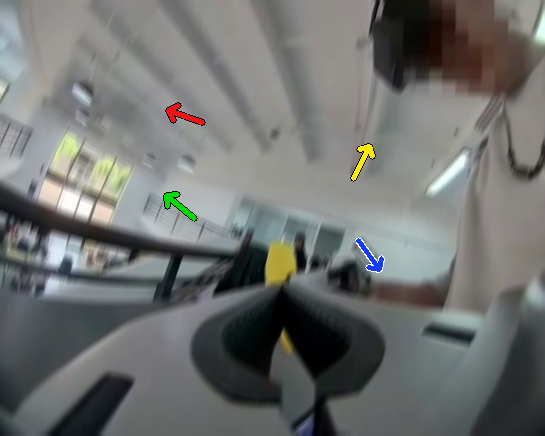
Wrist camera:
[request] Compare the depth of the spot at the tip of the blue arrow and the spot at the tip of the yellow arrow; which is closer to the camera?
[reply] the spot at the tip of the yellow arrow
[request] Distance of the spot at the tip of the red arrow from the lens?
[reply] about 331 cm
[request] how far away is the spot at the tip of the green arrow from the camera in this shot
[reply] about 550 cm
